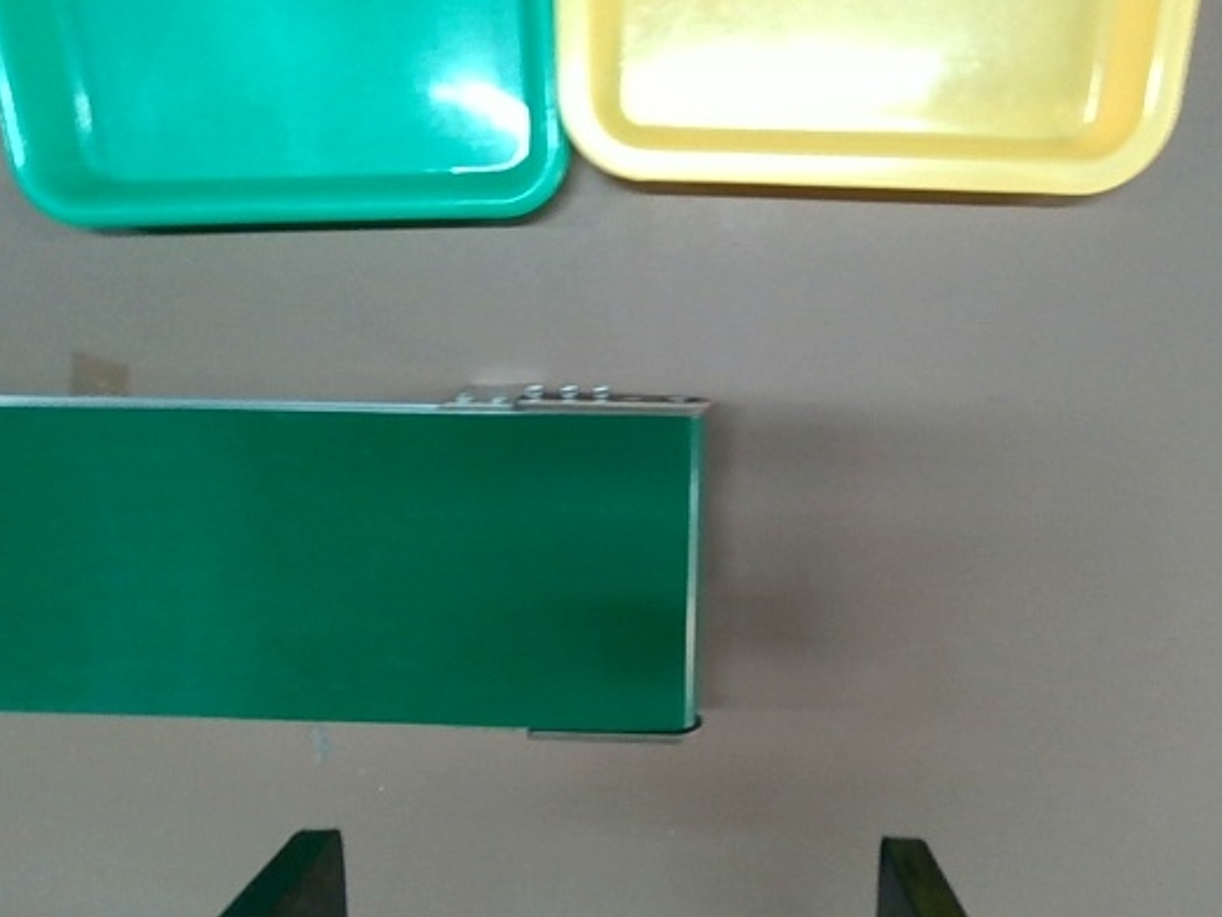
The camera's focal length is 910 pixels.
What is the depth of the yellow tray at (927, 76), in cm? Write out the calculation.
Physical size ≈ 26.4 cm
Opposite edges: (560, 77), (1183, 77)
Apparent size = 1183 - 560 = 623 px
Distance = focal length × physical size / apparent size = 910 × 26.4 / 623 = 38.6 cm
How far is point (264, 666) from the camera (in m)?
0.42
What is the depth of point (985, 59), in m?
0.40
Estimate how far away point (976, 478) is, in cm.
46.0
